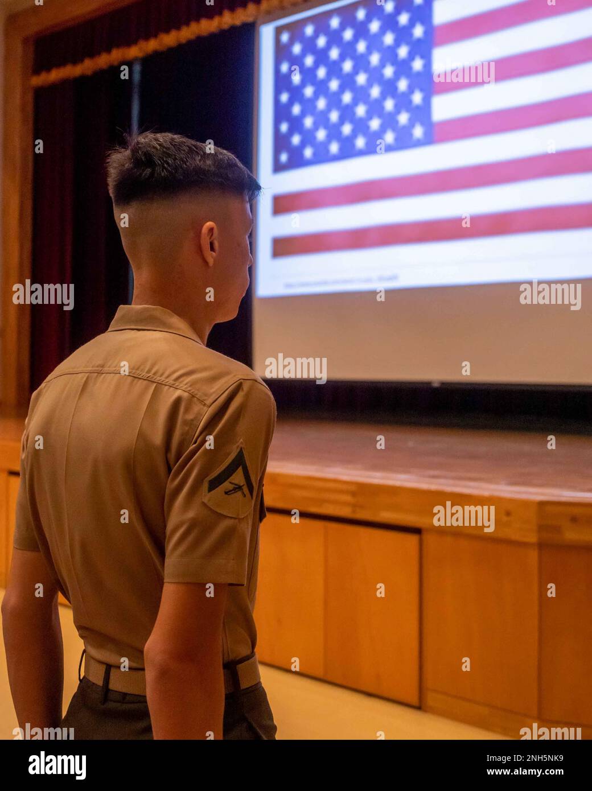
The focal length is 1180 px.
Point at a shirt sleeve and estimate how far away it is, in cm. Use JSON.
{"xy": [218, 488], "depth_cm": 168.2}
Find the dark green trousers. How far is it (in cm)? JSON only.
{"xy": [138, 713], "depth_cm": 182.0}
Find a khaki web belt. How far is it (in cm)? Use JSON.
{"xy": [138, 678], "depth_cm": 181.5}
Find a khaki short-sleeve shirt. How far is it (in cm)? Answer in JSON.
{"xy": [147, 480], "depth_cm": 173.3}
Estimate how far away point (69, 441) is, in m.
1.798
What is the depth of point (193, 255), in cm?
185.7
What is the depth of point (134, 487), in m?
1.740
